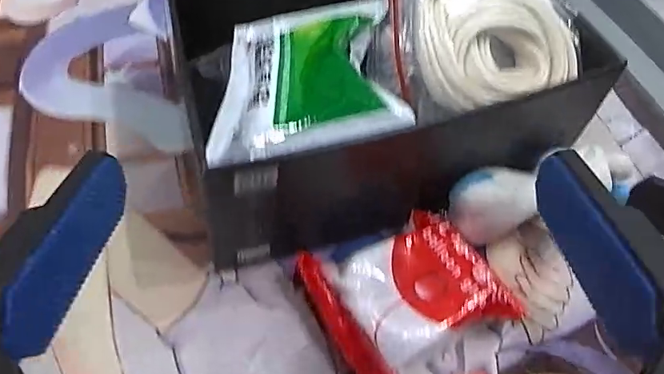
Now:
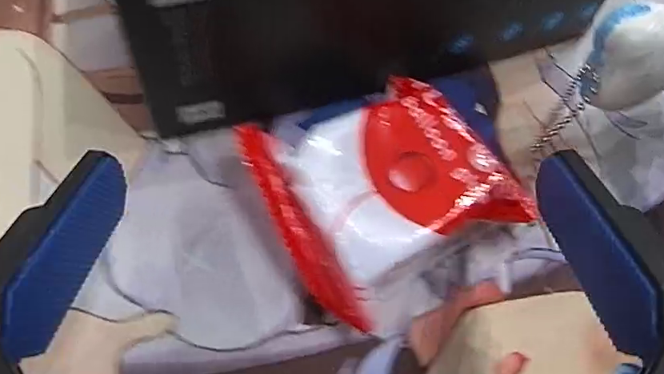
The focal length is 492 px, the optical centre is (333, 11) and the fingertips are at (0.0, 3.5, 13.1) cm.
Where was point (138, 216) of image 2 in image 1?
[206, 333]
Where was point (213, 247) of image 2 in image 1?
[266, 355]
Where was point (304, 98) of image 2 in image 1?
[337, 234]
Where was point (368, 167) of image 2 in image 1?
[397, 284]
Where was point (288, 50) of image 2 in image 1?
[328, 208]
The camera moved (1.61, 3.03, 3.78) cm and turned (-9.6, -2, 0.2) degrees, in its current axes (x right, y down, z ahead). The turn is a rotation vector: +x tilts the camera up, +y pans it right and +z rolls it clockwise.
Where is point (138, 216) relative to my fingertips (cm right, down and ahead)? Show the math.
In image 1: (206, 333)
Lens distortion: large, but it mostly cancels out here
Without the rotation = (206, 333) rotated by (9.6, 2, -0.2) degrees = (235, 224)
Disparity in x = 235 - 138 = 97 px
Pixels from centre = 235 - 333 = -98 px
Depth = (focal length × move right - pixels from centre × move ahead) / disparity = (492 × 1.61 - (-98) × 3.78) / 97 = (792.12 - (-370.44)) / 97 = 1162.56 / 97 = 12.0 cm
Right of the camera ≈ -5.4 cm
Down from the camera ≈ 5.7 cm
From the fingertips = (right, down, depth) - fingertips = (-5.4, 5.7, 12.0) - (0.0, 3.5, 13.1) = (-5.4, 2.2, -1.1) cm
Between the fingers? no
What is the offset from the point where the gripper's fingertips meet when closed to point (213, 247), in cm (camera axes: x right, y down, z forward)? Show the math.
In image 1: (266, 355)
Lens distortion: large, but it mostly cancels out here
Without the rotation = (266, 355) rotated by (9.6, 2, -0.2) degrees = (290, 243)
Disparity in x = 290 - 213 = 77 px
Pixels from centre = 290 - 333 = -43 px
Depth = (focal length × move right - pixels from centre × move ahead) / disparity = (492 × 1.61 - (-43) × 3.78) / 77 = (792.12 - (-162.54)) / 77 = 954.66 / 77 = 12.4 cm
Right of the camera ≈ -3.4 cm
Down from the camera ≈ 6.6 cm
From the fingertips = (right, down, depth) - fingertips = (-3.4, 6.6, 12.4) - (0.0, 3.5, 13.1) = (-3.4, 3.1, -0.7) cm
Between the fingers? no
